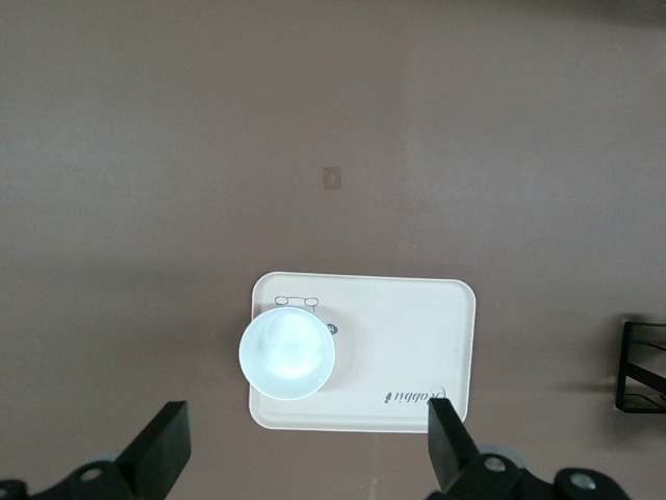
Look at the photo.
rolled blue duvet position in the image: Rolled blue duvet not visible.
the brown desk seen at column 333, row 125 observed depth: 53.8 centimetres.
